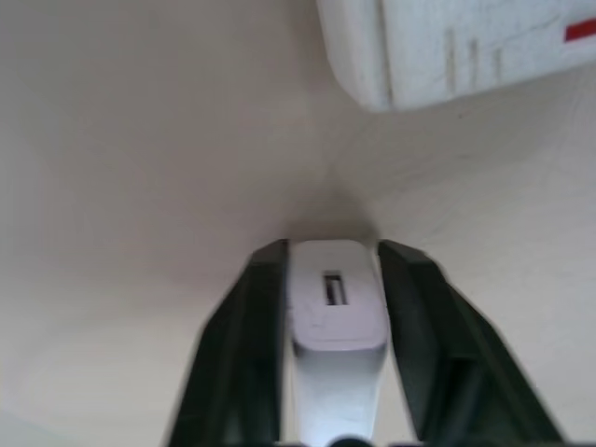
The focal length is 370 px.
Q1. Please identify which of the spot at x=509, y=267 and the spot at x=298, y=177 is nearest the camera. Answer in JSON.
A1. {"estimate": "spot at x=298, y=177"}

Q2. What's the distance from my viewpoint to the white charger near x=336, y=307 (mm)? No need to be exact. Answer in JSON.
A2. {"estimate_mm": 91}

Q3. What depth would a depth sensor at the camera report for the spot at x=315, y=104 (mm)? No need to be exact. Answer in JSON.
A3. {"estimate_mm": 88}

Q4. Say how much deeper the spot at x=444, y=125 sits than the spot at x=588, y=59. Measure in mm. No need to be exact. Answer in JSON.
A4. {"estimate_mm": 31}

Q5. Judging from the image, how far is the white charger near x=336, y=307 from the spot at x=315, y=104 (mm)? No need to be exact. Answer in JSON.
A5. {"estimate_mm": 50}

